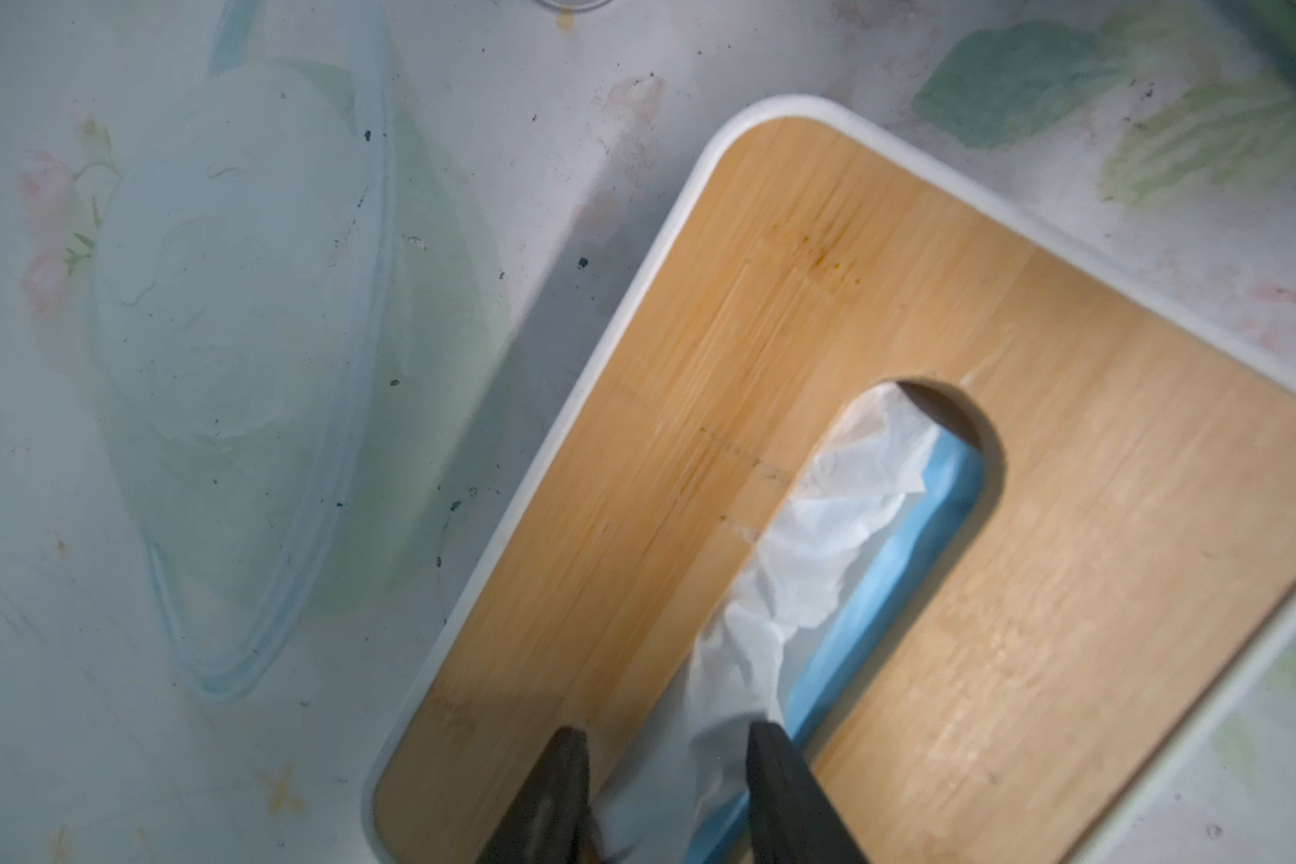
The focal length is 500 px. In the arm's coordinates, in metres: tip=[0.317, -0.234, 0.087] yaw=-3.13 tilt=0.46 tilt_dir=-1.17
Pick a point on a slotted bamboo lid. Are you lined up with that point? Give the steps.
Slotted bamboo lid: at (1091, 588)
Going straight down, the gripper lands at: (670, 726)
Gap right in the picture ≈ 0.073 m
Gap up in the picture ≈ 0.028 m
Picture right, in the arm's axes = (cos(yaw), sin(yaw)) = (cos(-3.13), sin(-3.13)) = (-1.000, -0.012)
Picture up, in the arm's axes = (-sin(yaw), cos(yaw)) = (0.012, -1.000)
Move = gap right × picture right + gap up × picture up = 0.073 × (-1.000, -0.012) + 0.028 × (0.012, -1.000) = (-0.073, -0.029) m
New position = tip + move = (0.317, -0.234) + (-0.073, -0.029) = (0.244, -0.263) m
Distance to move = √((-0.073)² + (-0.029)²) = 0.079 m
Lined up (within 0.02 m)? 0.079 ≥ 0.02, so no
